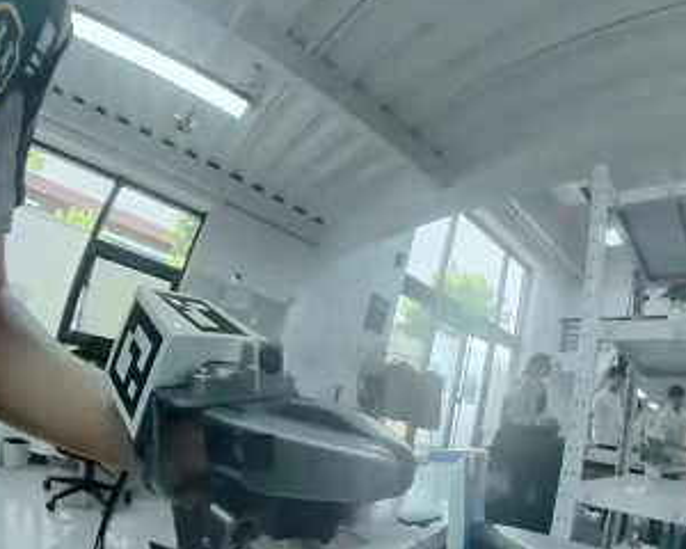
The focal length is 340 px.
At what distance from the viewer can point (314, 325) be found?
154.79 inches

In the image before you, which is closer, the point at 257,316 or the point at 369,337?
the point at 257,316

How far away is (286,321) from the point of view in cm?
350.8

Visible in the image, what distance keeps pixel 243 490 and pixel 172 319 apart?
0.112 m

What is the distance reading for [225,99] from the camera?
2.076 meters

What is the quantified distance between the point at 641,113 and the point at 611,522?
2029 millimetres

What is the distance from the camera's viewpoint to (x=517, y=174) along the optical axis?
2.006 meters

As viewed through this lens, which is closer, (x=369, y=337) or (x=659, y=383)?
(x=659, y=383)

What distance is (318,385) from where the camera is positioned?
3.789m

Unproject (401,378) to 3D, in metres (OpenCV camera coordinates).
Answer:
(0.669, 1.266, 4.125)

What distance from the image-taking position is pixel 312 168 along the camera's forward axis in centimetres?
314.7

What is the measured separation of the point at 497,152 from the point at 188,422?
7.756 feet

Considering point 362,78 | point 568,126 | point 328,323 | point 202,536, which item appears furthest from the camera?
point 328,323

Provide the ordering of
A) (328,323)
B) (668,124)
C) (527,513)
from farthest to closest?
1. (328,323)
2. (668,124)
3. (527,513)

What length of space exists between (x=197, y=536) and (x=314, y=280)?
3.874 meters

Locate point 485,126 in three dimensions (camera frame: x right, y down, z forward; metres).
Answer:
(0.826, -0.970, 2.054)

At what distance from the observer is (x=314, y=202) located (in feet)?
12.172

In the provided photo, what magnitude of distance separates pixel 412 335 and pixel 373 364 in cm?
82.9

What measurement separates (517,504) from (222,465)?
1.459 m

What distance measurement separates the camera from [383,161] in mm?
2732

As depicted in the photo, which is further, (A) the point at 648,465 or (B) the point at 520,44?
(B) the point at 520,44

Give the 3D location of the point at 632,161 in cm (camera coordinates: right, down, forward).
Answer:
(143.2, -69.9, 140.7)

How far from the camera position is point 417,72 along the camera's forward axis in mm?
1909
